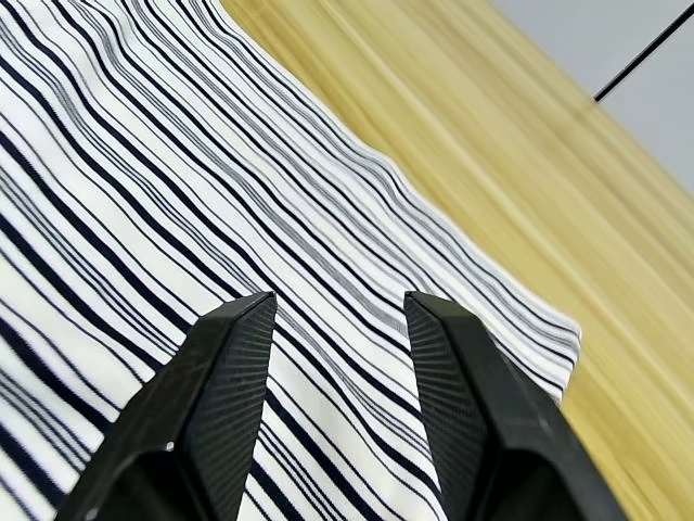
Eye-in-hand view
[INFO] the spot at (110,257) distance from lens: 11.9cm
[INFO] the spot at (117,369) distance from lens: 10.2cm
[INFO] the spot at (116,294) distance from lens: 11.4cm
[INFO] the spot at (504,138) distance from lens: 32.8cm
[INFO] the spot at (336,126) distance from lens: 21.8cm
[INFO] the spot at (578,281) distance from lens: 24.2cm
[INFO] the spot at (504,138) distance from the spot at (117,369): 36.2cm
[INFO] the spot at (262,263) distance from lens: 14.4cm
